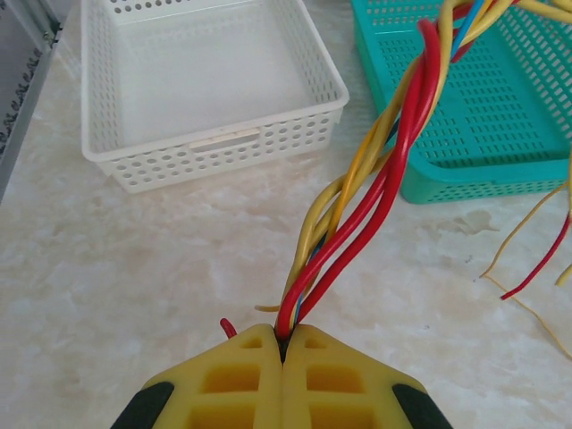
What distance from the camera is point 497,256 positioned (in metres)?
0.346

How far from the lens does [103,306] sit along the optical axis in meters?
0.332

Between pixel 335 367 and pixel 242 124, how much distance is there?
0.927ft

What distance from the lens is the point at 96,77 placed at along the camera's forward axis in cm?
38.4

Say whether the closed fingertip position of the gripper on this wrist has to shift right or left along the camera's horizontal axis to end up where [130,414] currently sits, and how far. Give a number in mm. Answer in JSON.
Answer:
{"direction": "left", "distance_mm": 25}

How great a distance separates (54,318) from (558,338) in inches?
18.08

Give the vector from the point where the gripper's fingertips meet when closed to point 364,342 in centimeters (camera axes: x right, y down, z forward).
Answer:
(7.4, 7.7, 21.8)

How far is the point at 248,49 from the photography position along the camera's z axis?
19.24 inches

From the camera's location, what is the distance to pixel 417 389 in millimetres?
63

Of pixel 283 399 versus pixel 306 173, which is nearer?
pixel 283 399

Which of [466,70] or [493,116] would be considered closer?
[493,116]

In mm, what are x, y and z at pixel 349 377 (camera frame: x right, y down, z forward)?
(14, 32, 71)

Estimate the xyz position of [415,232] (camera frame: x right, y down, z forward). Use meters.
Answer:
(0.139, 0.016, 0.360)

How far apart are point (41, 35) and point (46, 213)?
35.4cm

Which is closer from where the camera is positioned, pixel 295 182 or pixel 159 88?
pixel 295 182

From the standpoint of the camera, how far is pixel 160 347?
313 mm

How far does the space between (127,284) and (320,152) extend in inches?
9.86

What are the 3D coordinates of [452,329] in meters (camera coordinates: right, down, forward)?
(0.156, 0.101, 0.315)

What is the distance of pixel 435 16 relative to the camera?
48.7 centimetres

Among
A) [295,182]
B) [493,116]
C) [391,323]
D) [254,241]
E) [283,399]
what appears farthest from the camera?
[493,116]

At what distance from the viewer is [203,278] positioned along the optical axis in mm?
342

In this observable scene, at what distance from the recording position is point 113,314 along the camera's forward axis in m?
0.328

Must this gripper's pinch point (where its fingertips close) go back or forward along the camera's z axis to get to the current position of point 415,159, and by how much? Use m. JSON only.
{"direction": "forward", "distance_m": 0.180}

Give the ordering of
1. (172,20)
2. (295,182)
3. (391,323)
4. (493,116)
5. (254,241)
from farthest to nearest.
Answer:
(172,20) > (493,116) > (295,182) > (254,241) > (391,323)

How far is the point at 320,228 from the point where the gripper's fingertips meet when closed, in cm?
3.3

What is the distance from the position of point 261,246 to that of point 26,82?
461 millimetres

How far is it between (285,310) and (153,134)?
39.4cm
